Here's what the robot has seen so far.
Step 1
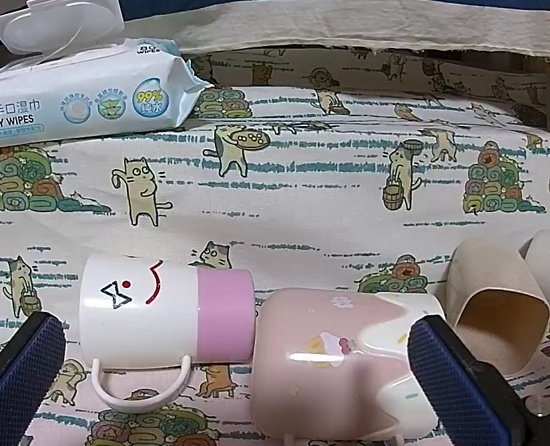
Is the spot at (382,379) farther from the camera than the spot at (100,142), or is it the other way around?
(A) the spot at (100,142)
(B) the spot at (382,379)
A
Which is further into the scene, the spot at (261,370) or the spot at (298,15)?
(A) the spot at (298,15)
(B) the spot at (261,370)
A
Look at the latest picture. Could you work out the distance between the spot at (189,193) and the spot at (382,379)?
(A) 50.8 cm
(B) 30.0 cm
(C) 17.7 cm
C
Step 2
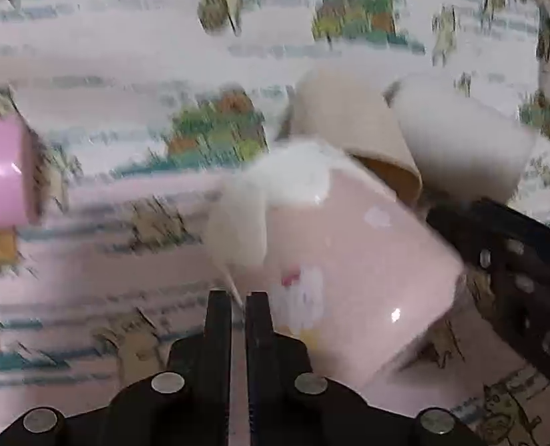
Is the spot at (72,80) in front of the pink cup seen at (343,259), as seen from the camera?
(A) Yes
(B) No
B
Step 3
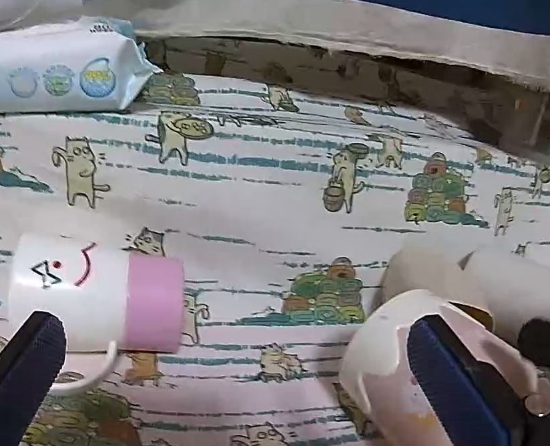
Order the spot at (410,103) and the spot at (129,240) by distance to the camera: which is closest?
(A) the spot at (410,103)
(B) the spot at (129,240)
B
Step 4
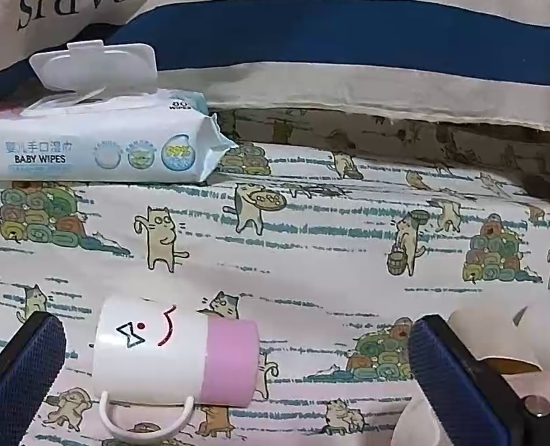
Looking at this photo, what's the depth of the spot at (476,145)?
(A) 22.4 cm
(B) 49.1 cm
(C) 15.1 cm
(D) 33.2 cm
B
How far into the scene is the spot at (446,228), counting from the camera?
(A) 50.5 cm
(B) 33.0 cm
B
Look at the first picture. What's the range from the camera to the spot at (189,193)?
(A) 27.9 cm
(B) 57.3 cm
A
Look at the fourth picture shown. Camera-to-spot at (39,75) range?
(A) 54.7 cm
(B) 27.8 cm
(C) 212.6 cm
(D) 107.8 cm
B
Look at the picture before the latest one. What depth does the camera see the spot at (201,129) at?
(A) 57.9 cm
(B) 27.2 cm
B
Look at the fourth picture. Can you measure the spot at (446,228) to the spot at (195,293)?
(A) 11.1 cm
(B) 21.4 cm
B
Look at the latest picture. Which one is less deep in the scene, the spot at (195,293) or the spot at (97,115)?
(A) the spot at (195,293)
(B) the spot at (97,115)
B
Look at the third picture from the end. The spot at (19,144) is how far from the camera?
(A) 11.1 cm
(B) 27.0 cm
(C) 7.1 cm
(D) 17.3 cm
D
